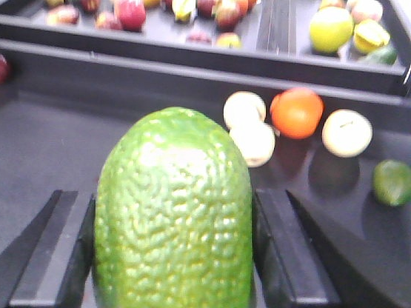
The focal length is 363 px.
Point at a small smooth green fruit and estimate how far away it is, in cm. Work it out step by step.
Position in the image: (392, 183)
Endpoints: (391, 159), (391, 206)
Span in the image = 206 - 159 = 47 px
Actual span: about 8.0 cm
Distance from the camera = focal length * actual span / span in the image = 363 * 8.0 / 47 = 61.8 cm
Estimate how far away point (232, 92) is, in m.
0.789
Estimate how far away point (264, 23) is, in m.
1.095
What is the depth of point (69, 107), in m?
0.806
